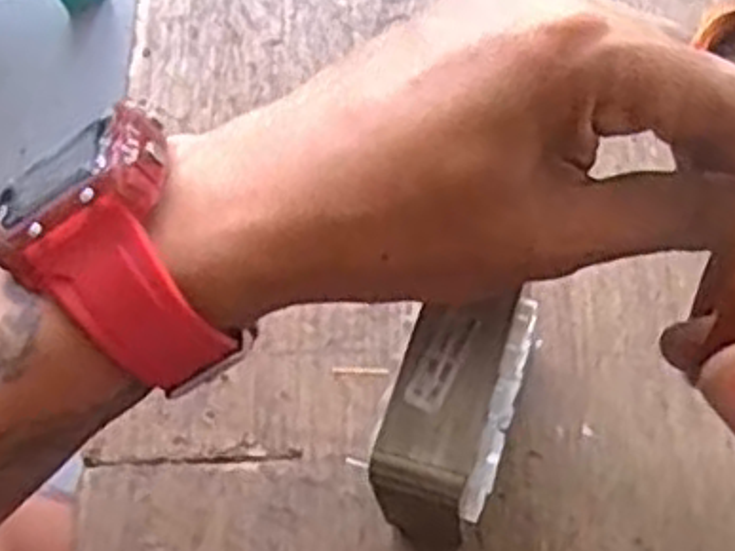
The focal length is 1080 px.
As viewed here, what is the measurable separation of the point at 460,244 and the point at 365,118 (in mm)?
36

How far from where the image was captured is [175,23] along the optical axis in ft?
1.431

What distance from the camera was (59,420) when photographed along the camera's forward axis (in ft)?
0.839

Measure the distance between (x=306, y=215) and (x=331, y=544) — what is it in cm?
14.6

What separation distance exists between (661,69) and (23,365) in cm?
15.5

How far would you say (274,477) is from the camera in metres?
0.361

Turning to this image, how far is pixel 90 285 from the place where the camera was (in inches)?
9.57

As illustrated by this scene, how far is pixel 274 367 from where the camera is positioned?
37.7cm

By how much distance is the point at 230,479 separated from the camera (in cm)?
36.3

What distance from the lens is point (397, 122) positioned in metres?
0.237

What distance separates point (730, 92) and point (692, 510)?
16.0 cm

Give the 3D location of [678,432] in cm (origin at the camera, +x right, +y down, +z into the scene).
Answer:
(10.3, 5.1, 35.1)

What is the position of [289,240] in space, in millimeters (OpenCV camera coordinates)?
(-17, -8, 244)

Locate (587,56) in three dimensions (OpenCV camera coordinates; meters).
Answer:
(0.047, -0.047, 0.224)

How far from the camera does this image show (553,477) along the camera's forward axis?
35.1cm

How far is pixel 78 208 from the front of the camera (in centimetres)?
24.1
